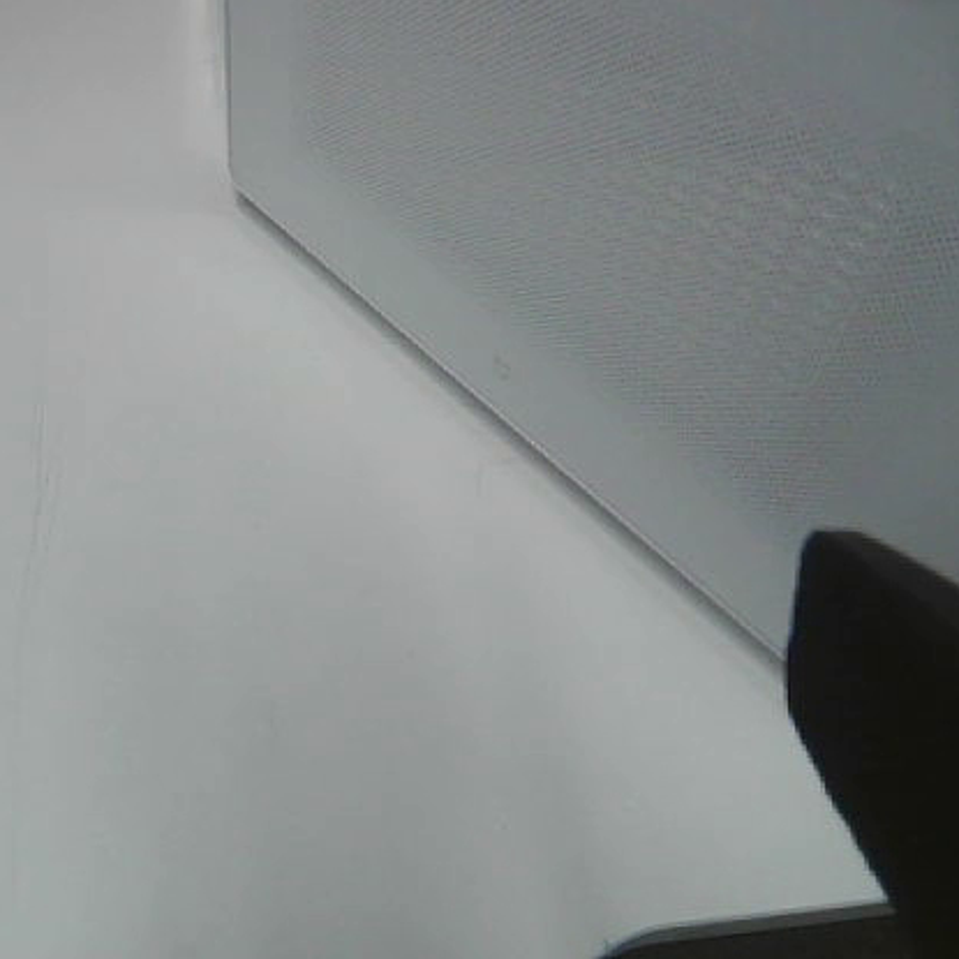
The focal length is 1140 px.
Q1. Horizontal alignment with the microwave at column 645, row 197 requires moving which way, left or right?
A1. Right

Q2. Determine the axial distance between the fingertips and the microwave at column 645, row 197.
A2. 0.231 meters

